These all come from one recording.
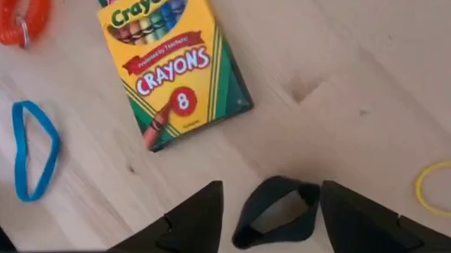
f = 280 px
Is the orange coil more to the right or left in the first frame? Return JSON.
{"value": "left"}
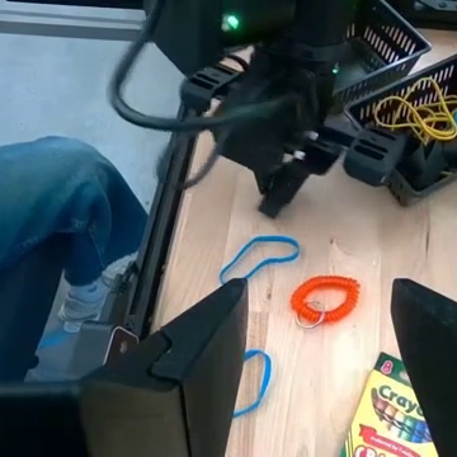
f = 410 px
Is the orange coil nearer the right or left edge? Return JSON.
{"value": "right"}
